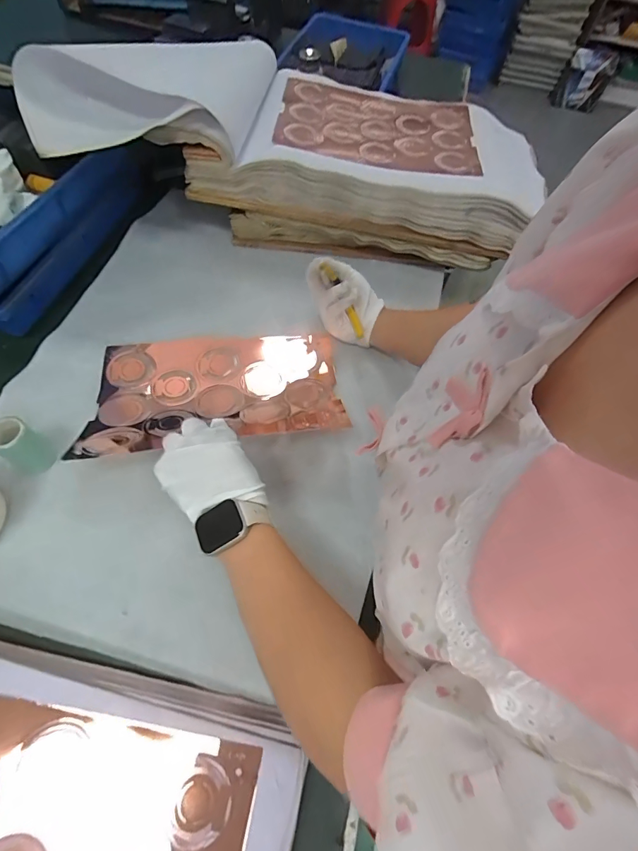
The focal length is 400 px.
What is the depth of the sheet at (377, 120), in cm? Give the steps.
Edge pixels: (277, 118), (478, 153)
Physical span ~ 31.2 cm
Span in the image = sqrt((478 - 277)**2 + (153 - 118)**2) = 204 px
Distance = focal length * physical span / span in the image = 400 * 31.2 / 204 = 61.2 cm
